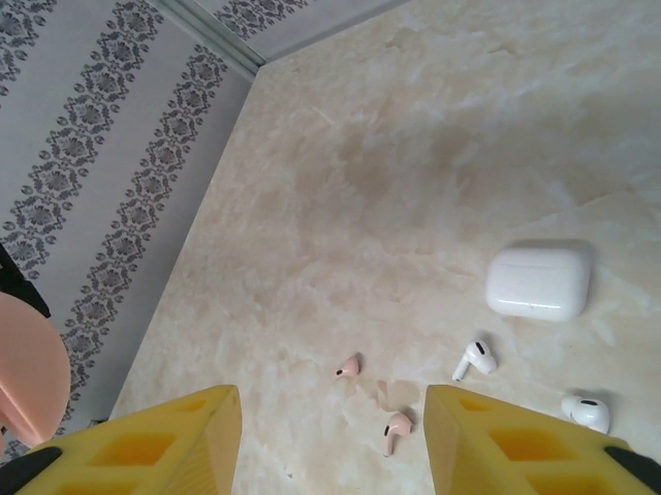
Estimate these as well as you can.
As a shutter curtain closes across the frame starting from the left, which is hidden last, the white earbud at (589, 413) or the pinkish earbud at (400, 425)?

the white earbud

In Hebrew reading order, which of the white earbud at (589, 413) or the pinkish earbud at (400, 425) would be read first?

the white earbud

